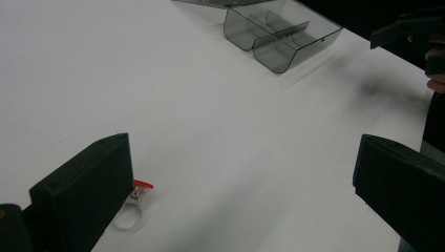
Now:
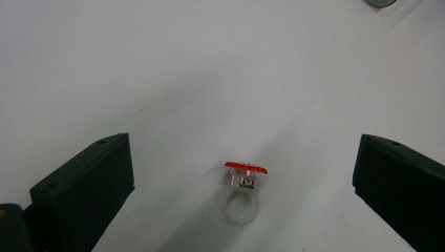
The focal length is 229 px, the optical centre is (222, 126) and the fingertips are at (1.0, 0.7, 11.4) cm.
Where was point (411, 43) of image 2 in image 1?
[303, 98]
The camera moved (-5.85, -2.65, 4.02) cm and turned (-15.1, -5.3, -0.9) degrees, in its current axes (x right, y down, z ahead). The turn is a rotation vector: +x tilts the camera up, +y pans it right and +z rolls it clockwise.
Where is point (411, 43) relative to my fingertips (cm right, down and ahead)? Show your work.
Same point in image 1: (303, 98)
Lens distortion: small
Corrected for the turn = (303, 98) rotated by (15.1, 5.3, 0.9) degrees = (336, 32)
Disparity in x = 336 - 411 = -75 px
Pixels from centre = 336 - 222 = 114 px
Depth = (focal length * move right - pixels from centre * move ahead) / disparity = (229 * (-5.85) - 114 * 4.02) / (-75) = (-1339.65 - 458.28) / (-75) = -1797.93 / (-75) = 24.0 cm
Right of the camera ≈ 20.1 cm
Down from the camera ≈ -8.8 cm
From the fingertips = (right, down, depth) - fingertips = (20.1, -8.8, 24.0) - (1.0, 0.7, 11.4) = (19.1, -9.5, 12.6) cm
Between the fingers? no
